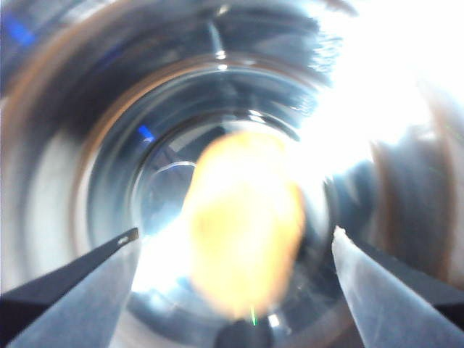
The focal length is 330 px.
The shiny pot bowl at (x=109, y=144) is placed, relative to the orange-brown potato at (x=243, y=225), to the left in this shot.
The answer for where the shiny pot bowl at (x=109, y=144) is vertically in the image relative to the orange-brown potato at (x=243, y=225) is up.
